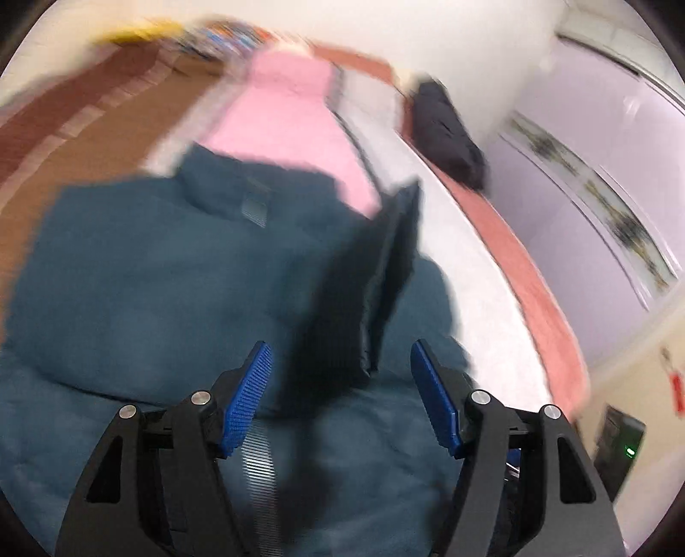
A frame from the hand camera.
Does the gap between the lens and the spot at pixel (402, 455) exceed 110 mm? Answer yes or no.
Yes.
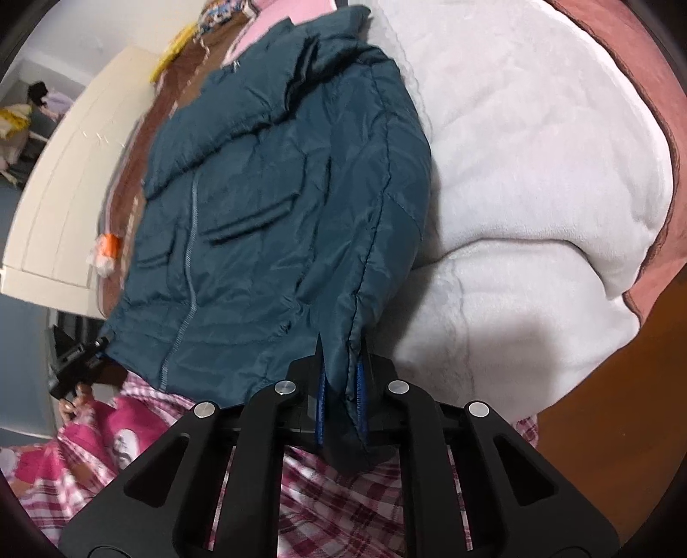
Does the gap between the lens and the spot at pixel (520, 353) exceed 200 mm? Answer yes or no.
No.
